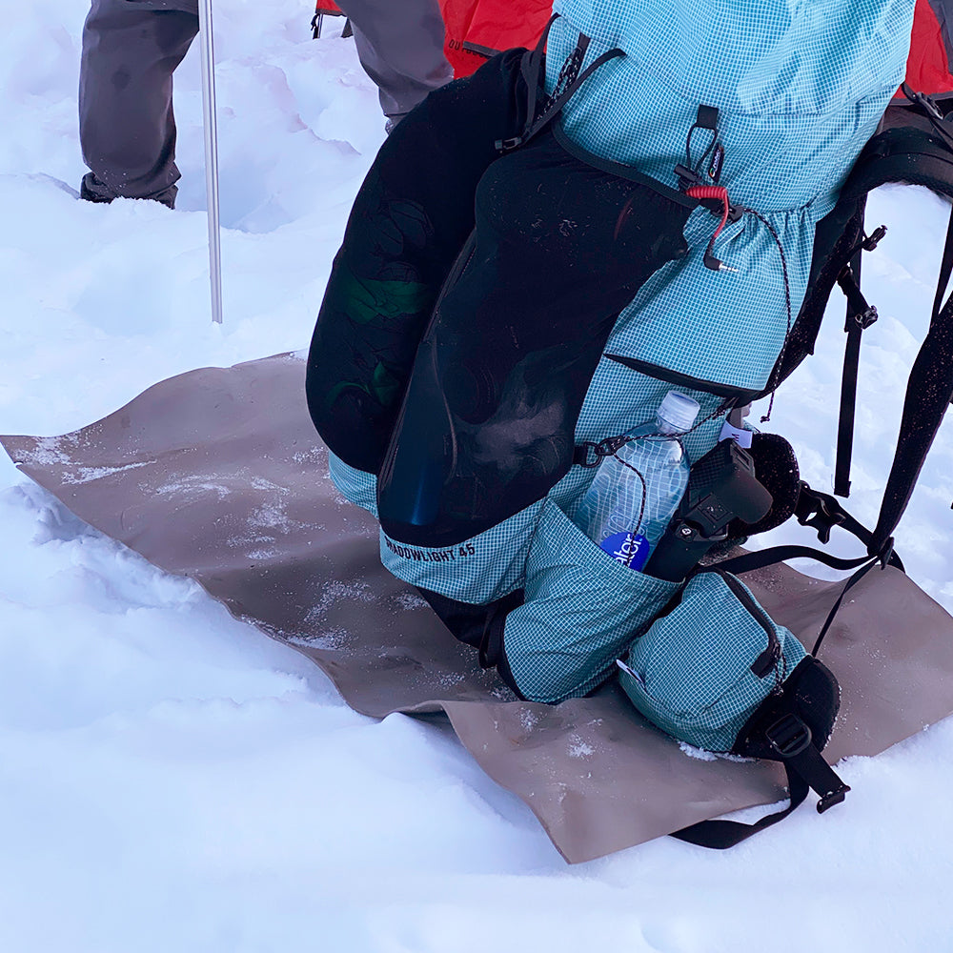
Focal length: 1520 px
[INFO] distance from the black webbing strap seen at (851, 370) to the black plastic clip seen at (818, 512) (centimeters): 13
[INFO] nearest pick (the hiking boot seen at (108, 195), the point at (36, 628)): point at (36, 628)
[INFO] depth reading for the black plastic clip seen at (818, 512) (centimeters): 124
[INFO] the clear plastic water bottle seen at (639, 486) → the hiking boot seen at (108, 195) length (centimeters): 116
